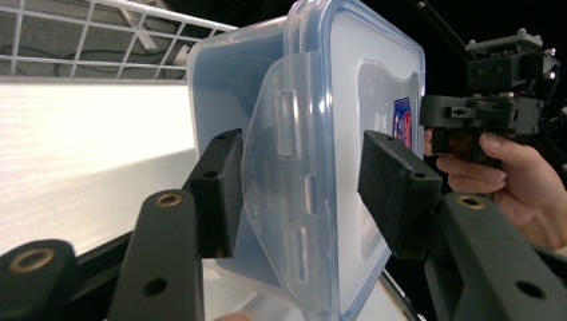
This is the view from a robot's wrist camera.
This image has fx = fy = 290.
**Which is closer to where the photo was taken from, the point at <285, 137> or the point at <210, 209>?**
point at <210, 209>

**Work out how far the point at <459, 202> is from the camera's viewpoint. I need it in centimetres. A rough figure will do.**
7

**From this vantage point, how far off is the point at <226, 98>? I need it in centimetres. A rough figure will do.**
13

**Camera-to-point at <479, 125> range? I need it in centimetres. A rough figure will do.**
24

**So which is further, the point at <312, 197> or the point at <385, 83>?**
point at <385, 83>

**what is distance between the point at <226, 98> and the point at <385, 83>
I need it in centimetres. A rough figure will do.**
11

**Estimate the distance that separates the point at <459, 202> and the point at <312, 197>. I need it in centimetres. A rough figure will do.**
5

